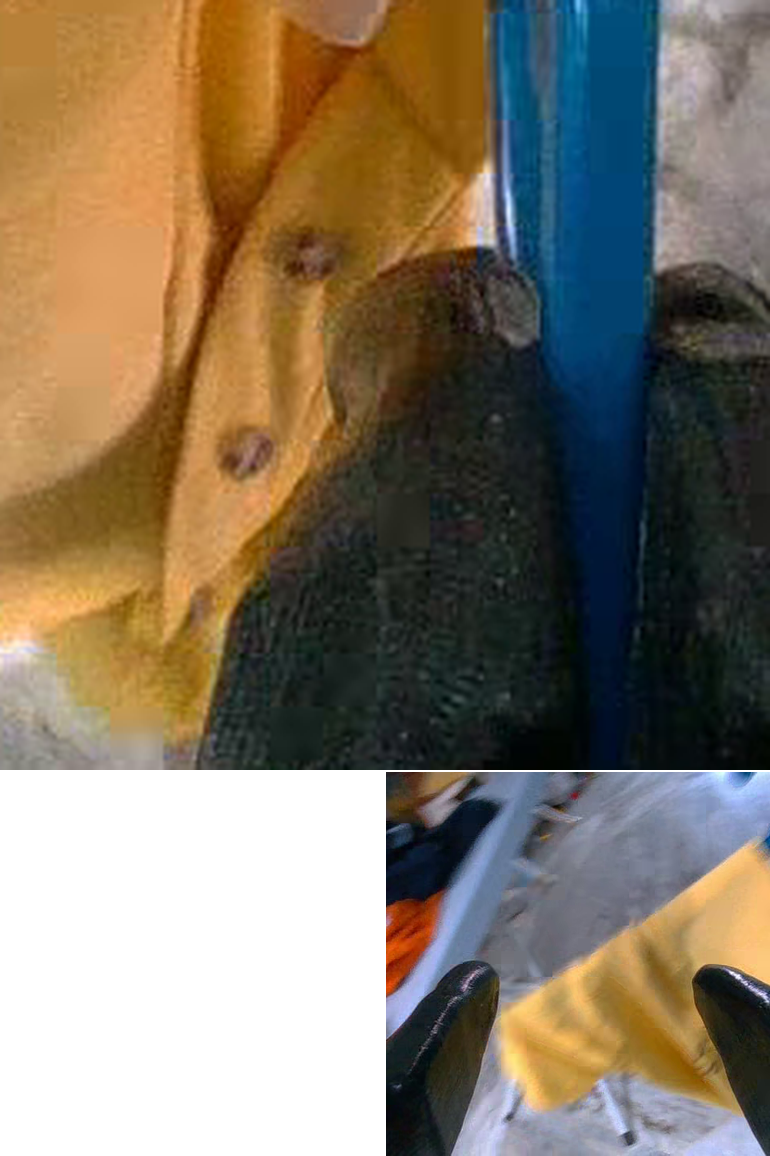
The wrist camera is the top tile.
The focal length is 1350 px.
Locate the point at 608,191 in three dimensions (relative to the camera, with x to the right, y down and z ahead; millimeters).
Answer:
(12, -10, 71)

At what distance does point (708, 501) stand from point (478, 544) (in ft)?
0.038

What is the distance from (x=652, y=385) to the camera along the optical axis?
76 mm

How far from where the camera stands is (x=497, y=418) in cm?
7.2

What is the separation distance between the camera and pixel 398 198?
165 mm

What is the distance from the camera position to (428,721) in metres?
0.059

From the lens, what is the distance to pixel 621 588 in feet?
0.251

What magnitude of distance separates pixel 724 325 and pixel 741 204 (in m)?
0.893

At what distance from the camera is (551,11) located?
0.069 m

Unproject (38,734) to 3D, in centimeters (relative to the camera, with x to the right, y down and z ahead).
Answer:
(-17.7, 17.8, 72.8)

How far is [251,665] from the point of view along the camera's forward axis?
0.063 metres

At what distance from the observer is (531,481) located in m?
0.069

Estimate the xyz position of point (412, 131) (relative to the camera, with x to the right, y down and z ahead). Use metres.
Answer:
(0.003, -0.031, 0.162)

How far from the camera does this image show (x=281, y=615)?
64mm

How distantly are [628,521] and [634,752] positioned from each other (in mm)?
13
